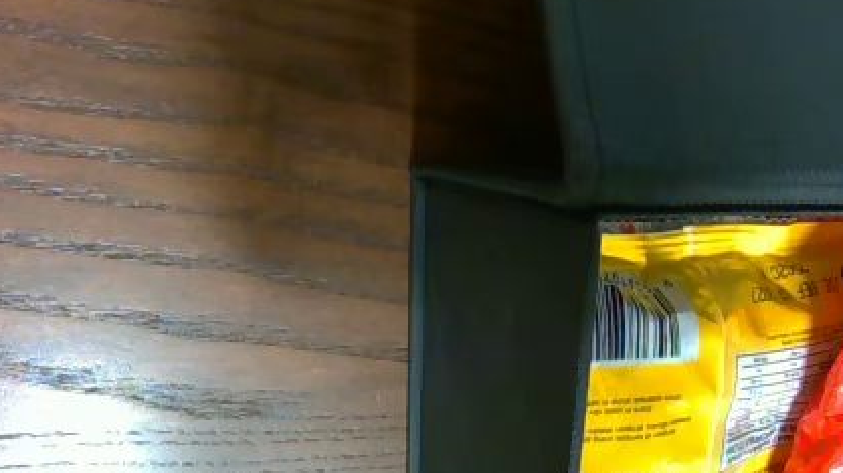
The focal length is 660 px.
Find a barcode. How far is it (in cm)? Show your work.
Location: (635, 322)
Edge pixels: (638, 281), (638, 360)
Apparent size = 360 - 281 = 79 px
Physical size ~ 1.7 cm
Distance = focal length * physical size / apparent size = 660 * 1.7 / 79 = 14.2 cm
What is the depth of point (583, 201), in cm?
8.5
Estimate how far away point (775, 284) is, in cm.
15.5
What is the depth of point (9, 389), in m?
0.145
